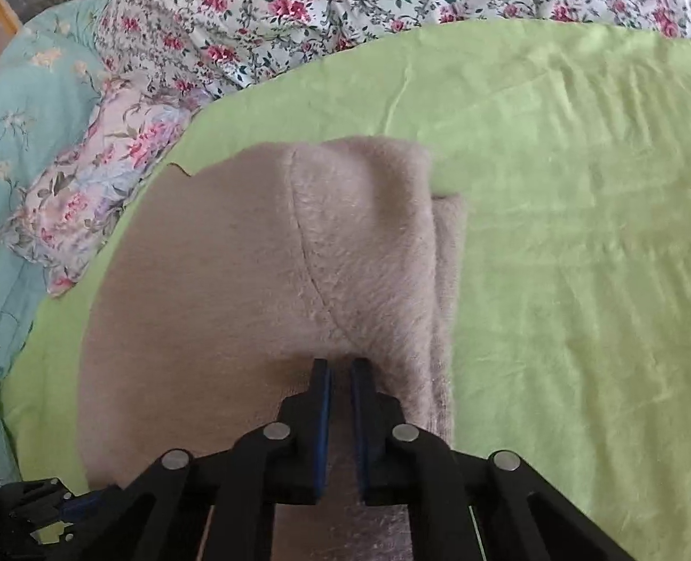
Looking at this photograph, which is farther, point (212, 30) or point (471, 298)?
point (212, 30)

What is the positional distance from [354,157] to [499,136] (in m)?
0.111

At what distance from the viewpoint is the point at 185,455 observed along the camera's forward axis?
0.063 metres

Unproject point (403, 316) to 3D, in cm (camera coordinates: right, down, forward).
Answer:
(1.9, 1.2, 10.7)

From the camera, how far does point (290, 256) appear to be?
136 millimetres

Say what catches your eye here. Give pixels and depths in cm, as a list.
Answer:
- green sheet (612, 254): 13.0 cm

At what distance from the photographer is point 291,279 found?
12.9 centimetres

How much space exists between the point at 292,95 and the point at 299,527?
0.399 meters

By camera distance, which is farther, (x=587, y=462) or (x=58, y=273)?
(x=58, y=273)

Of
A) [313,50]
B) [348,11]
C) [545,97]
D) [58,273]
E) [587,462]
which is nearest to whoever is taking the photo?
[587,462]

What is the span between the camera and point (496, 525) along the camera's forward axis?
0.050m

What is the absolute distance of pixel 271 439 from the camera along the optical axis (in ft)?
0.230

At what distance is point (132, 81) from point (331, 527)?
2.435 feet

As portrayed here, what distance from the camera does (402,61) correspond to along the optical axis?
0.277 m

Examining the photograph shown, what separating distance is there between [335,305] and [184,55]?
559 millimetres

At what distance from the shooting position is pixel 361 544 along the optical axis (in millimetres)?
76

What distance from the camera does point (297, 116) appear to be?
31.2 cm

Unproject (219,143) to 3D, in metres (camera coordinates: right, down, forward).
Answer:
(-0.161, -0.176, 0.374)
